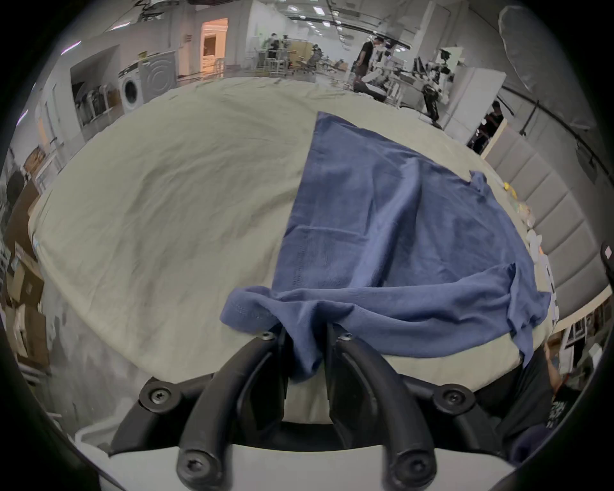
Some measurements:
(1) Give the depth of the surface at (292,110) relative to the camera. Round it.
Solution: About 33 centimetres
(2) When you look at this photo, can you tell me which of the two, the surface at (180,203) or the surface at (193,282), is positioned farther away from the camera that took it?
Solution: The surface at (180,203)
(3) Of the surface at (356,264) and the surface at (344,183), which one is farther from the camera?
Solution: The surface at (344,183)
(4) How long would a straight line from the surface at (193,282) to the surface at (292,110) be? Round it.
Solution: About 39 centimetres
